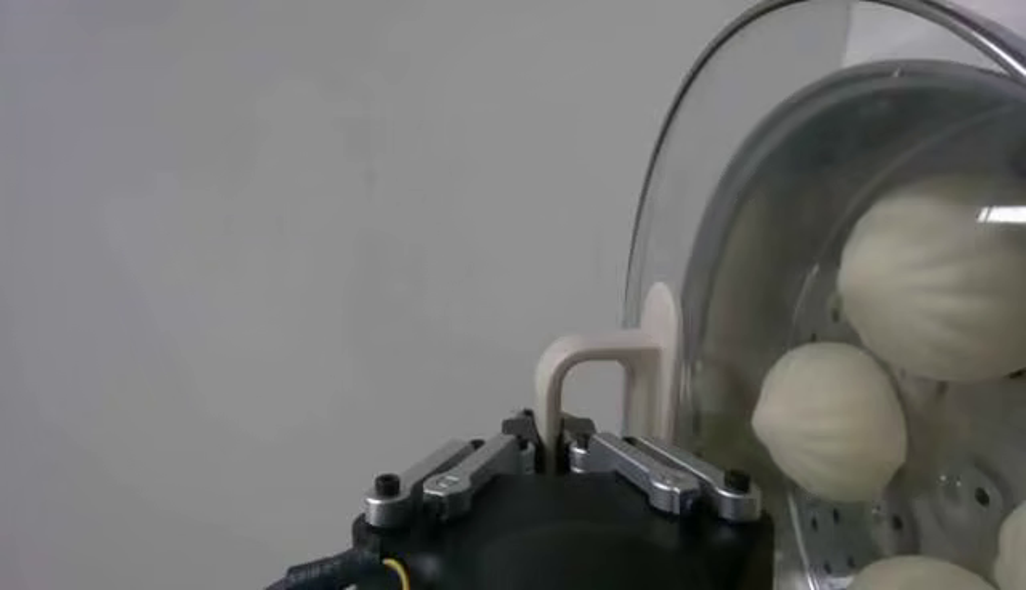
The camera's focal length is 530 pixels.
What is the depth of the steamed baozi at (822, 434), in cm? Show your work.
Physical size ≈ 6.8 cm
Edge pixels: (784, 473), (885, 372)
Apparent size = √((885 - 784)² + (473 - 372)²) = 143 px
Depth = focal length · physical size / apparent size = 530 · 6.8 / 143 = 25.2 cm
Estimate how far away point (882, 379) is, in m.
0.240
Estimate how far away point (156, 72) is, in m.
0.481
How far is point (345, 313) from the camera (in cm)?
51.0
